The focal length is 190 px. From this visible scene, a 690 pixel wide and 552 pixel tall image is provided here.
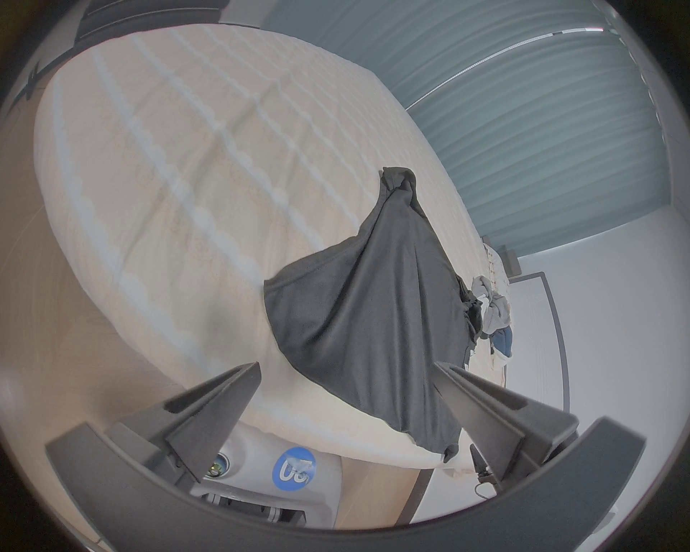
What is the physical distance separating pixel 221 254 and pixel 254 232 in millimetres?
36

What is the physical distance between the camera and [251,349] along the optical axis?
0.421 feet

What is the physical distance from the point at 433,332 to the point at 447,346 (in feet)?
0.24

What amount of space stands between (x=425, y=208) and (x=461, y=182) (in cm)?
127.9

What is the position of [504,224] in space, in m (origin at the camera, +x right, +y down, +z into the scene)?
(1.464, -0.467, 1.340)

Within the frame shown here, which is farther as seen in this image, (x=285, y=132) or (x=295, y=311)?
(x=285, y=132)

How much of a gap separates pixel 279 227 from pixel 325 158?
0.477 ft

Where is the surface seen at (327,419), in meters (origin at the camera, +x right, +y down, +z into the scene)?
(-0.016, 0.140, 0.152)

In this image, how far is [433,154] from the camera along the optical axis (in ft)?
3.00

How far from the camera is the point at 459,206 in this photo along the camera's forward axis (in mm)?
907

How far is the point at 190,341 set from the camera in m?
0.10

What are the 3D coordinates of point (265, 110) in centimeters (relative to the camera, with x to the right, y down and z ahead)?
(-10.7, -22.2, 18.7)

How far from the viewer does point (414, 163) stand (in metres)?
0.53

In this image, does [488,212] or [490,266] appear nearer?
[490,266]

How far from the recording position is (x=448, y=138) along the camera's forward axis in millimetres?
1103

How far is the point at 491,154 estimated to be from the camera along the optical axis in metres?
1.02

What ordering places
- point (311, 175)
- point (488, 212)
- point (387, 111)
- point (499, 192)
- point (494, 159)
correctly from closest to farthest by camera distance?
point (311, 175) → point (387, 111) → point (494, 159) → point (499, 192) → point (488, 212)

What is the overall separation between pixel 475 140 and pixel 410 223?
55.37 inches

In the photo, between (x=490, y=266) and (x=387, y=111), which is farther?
(x=490, y=266)

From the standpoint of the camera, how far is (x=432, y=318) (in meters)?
0.33

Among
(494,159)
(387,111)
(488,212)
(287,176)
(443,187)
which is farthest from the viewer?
(488,212)

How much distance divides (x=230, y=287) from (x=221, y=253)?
0.03 meters

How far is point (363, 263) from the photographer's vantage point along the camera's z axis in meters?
0.22
